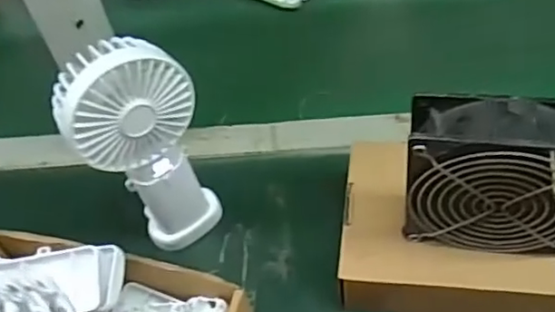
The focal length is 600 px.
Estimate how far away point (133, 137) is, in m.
0.42
